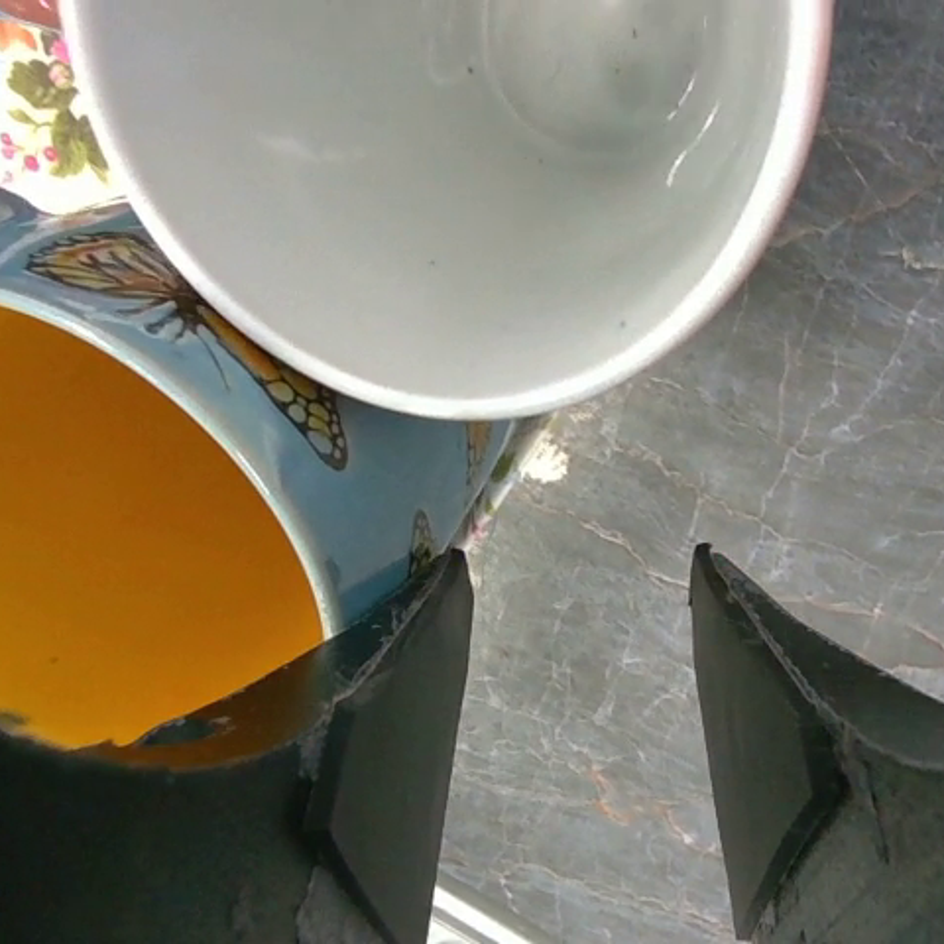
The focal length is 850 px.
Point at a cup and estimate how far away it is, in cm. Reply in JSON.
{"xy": [508, 166], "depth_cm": 15.5}
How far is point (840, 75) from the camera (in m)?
0.172
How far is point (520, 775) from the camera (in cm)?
29.1
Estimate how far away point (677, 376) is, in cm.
21.1
